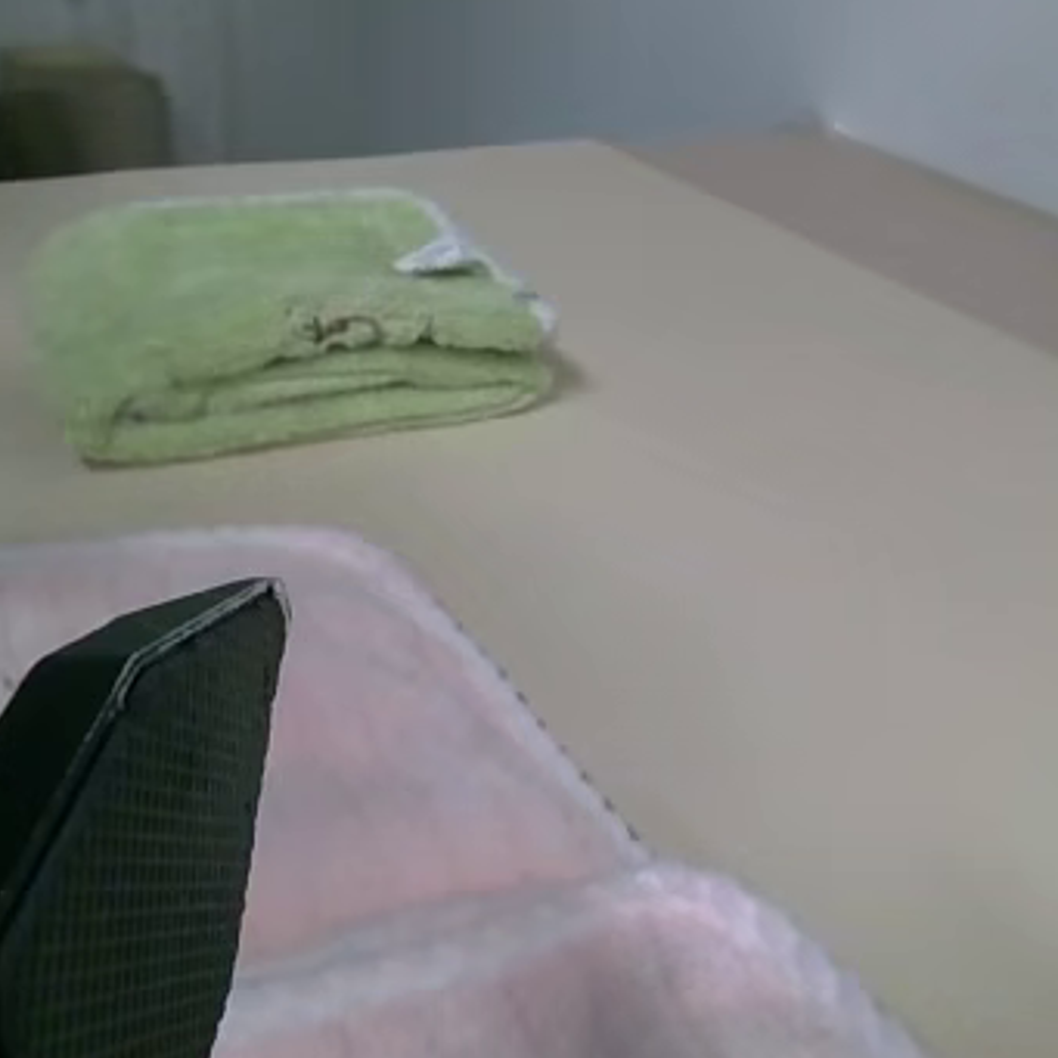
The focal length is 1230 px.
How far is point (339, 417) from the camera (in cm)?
40.1
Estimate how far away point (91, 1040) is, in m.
0.06
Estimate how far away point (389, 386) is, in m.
0.41
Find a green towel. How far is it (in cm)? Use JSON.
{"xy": [200, 327], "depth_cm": 38.3}
